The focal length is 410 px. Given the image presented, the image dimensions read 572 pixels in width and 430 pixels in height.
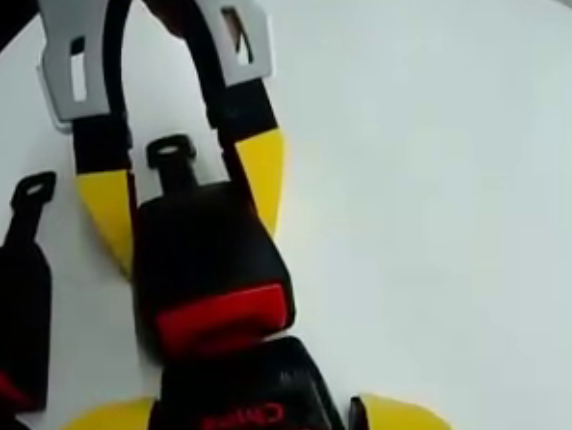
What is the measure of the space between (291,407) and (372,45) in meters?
0.366

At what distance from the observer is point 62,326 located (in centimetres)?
14.5

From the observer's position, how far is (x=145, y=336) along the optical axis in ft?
0.472

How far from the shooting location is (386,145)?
0.242 meters

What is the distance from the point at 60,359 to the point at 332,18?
1.500 feet

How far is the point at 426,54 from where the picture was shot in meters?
0.368

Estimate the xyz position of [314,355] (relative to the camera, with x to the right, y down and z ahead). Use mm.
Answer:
(11, 50, 139)

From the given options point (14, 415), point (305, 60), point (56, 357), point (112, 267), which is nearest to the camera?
point (14, 415)

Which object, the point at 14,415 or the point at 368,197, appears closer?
the point at 14,415

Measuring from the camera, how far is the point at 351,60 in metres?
0.349

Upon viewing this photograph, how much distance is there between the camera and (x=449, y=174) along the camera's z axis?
221 millimetres

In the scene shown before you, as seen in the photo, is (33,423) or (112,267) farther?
(112,267)

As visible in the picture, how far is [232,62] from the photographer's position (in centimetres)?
16.0

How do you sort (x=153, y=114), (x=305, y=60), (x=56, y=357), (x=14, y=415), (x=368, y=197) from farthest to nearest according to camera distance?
1. (x=305, y=60)
2. (x=153, y=114)
3. (x=368, y=197)
4. (x=56, y=357)
5. (x=14, y=415)

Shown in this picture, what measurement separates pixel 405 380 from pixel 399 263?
2.19 inches

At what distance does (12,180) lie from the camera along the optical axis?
225mm

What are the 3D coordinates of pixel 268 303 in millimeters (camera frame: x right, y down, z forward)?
(-5, 29, 130)

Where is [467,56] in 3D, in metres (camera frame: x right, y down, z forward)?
(0.192, -0.163, 0.371)

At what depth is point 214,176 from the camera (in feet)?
0.716

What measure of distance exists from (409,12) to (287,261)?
18.05 inches

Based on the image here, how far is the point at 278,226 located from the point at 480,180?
0.403 feet

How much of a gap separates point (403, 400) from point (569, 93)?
1.232 ft

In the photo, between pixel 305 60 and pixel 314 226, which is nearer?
pixel 314 226
